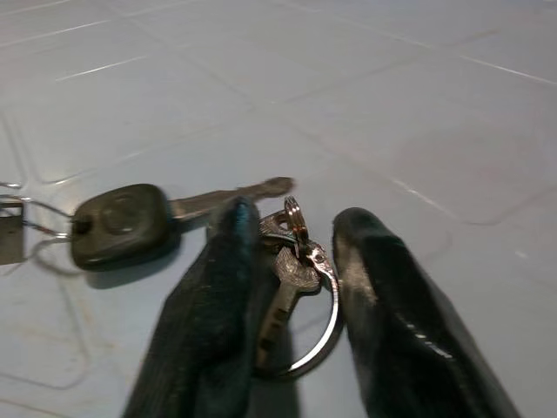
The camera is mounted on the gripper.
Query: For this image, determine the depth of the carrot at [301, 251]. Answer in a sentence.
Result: I don't see a carrot.
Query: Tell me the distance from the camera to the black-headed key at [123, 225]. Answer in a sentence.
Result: The camera is 4.8 in from the black-headed key at [123, 225].
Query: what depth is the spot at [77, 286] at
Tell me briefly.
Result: Looks like 4.7 in.
